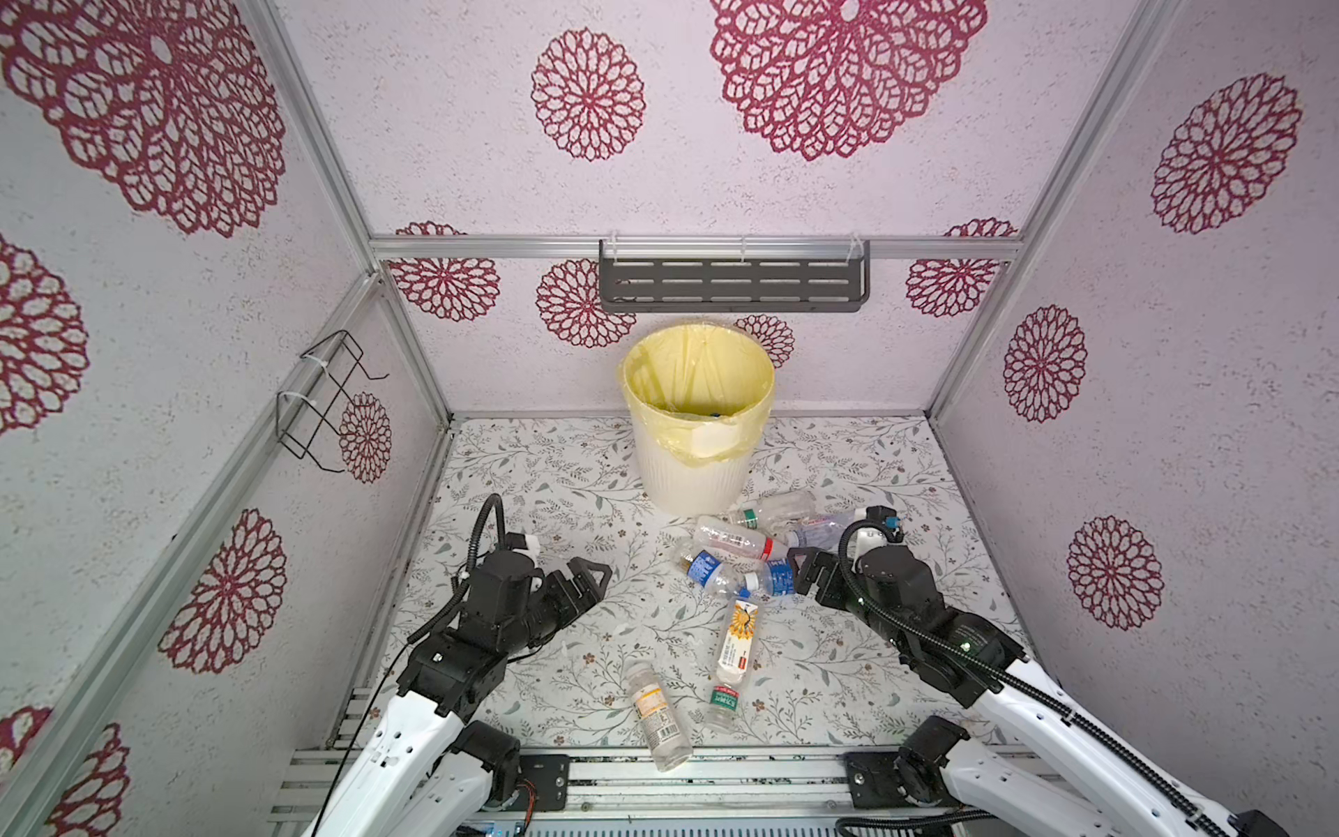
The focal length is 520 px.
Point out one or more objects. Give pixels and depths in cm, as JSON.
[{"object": "white red-cap bottle", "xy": [737, 536], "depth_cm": 96.0}, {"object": "yellow plastic bin liner", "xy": [700, 392], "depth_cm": 107.9}, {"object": "clear green-cap bottle", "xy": [791, 504], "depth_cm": 107.5}]
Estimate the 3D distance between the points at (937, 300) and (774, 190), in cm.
42.9
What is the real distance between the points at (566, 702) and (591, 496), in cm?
40.6
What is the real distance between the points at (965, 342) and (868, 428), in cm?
26.6
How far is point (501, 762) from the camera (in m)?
0.66
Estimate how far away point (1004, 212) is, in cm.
92.1
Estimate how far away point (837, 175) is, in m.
0.87
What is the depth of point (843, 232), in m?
0.95
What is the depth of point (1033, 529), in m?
0.97
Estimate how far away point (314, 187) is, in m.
0.83
